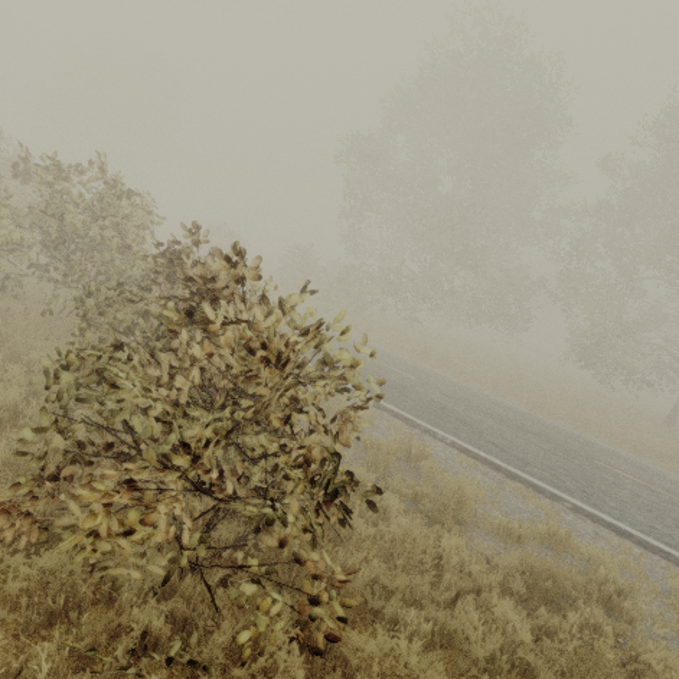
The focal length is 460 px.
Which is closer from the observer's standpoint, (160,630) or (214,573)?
(160,630)

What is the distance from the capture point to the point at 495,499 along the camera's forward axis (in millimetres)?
8005

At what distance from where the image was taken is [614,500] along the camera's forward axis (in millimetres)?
9767

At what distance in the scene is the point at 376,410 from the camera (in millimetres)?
10973

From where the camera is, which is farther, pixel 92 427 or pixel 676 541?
pixel 676 541

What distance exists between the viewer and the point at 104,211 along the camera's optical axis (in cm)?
874

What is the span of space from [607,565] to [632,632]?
0.77 metres

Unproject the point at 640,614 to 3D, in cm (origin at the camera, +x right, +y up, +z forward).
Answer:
(375, -338, 622)

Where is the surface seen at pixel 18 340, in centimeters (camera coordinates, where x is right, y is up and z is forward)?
(-504, 1, 713)

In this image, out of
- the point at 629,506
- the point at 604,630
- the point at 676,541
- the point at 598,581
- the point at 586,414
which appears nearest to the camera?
the point at 604,630

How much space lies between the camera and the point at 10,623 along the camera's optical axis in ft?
11.6

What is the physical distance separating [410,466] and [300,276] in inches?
913

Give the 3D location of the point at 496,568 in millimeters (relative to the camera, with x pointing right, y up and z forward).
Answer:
(1976, -2846, 6190)

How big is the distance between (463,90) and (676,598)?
82.5 ft

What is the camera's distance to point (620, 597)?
6142 mm

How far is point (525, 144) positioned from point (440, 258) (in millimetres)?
8997

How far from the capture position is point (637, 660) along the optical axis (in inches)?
209

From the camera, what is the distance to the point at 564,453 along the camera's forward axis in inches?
469

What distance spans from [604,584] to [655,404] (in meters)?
33.9

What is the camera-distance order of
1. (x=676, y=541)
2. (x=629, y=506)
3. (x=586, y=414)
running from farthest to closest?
(x=586, y=414), (x=629, y=506), (x=676, y=541)

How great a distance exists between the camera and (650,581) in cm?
734

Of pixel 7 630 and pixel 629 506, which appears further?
pixel 629 506
